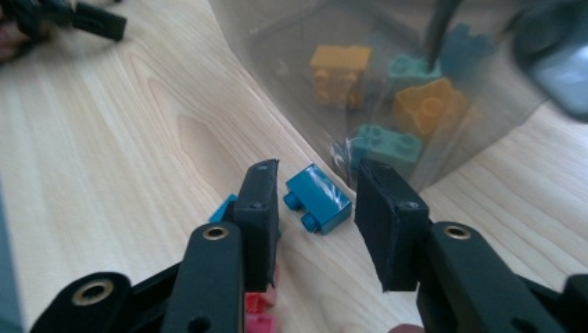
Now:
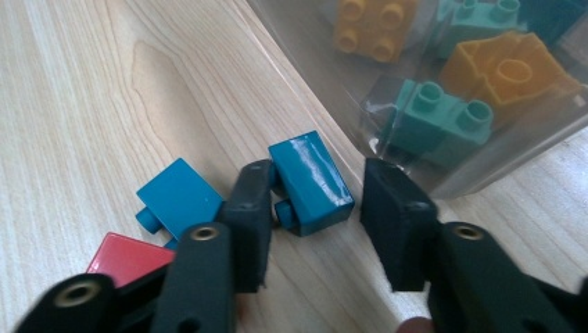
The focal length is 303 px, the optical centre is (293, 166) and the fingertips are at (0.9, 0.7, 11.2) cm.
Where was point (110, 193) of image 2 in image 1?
[183, 226]
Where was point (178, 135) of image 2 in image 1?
[221, 179]
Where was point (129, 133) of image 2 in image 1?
[187, 183]
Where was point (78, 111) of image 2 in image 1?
[149, 173]
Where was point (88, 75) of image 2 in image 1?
[150, 146]
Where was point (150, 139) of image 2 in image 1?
[202, 185]
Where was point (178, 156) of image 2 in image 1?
[225, 193]
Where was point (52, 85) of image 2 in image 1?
[126, 156]
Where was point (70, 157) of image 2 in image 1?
[150, 205]
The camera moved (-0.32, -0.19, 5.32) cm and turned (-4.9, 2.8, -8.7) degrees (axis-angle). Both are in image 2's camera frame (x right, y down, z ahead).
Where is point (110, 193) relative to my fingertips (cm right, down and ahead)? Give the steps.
In image 1: (183, 226)
Lens distortion: small
Corrected for the turn = (183, 226) rotated by (4.9, -2.8, 8.7) degrees = (161, 182)
Parallax in x = 161 - 110 = 51 px
Pixels from centre = 161 - 293 = -132 px
Depth = (focal length · move right - pixels from centre · move ahead) / parallax = (303 · (-0.32) - (-132) · 5.32) / 51 = (-96.96 - (-702.24)) / 51 = 605.28 / 51 = 11.9 cm
Right of the camera = (x - centre x) · depth / focal length = (110 - 293) · 11.9 / 303 = -7.2 cm
Down from the camera = (y - centre y) · depth / focal length = (193 - 166) · 11.9 / 303 = 1.1 cm
From the fingertips = (right, down, depth) - fingertips = (-7.2, 1.1, 11.9) - (0.9, 0.7, 11.2) = (-8.1, 0.4, 0.7) cm
Between the fingers? no
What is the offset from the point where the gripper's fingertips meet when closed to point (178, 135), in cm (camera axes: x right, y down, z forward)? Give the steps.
In image 1: (221, 179)
Lens distortion: small
Corrected for the turn = (221, 179) rotated by (4.9, -2.8, 8.7) degrees = (206, 141)
Parallax in x = 206 - 178 = 28 px
Pixels from centre = 206 - 293 = -87 px
Depth = (focal length · move right - pixels from centre · move ahead) / parallax = (303 · (-0.32) - (-87) · 5.32) / 28 = (-96.96 - (-462.84)) / 28 = 365.88 / 28 = 13.1 cm
Right of the camera = (x - centre x) · depth / focal length = (178 - 293) · 13.1 / 303 = -5.0 cm
Down from the camera = (y - centre y) · depth / focal length = (135 - 166) · 13.1 / 303 = -1.3 cm
From the fingertips = (right, down, depth) - fingertips = (-5.0, -1.3, 13.1) - (0.9, 0.7, 11.2) = (-5.9, -2.0, 1.9) cm
Between the fingers? no
